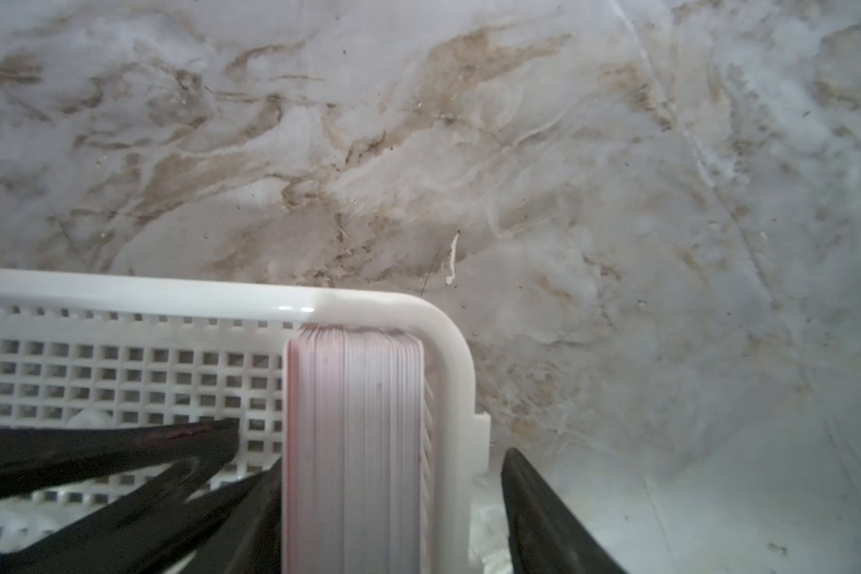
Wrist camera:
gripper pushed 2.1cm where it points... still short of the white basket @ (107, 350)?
Yes.
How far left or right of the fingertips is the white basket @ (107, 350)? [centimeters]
Left: 11.2cm.
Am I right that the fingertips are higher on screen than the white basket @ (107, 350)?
No.
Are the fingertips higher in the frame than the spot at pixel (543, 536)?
Yes.
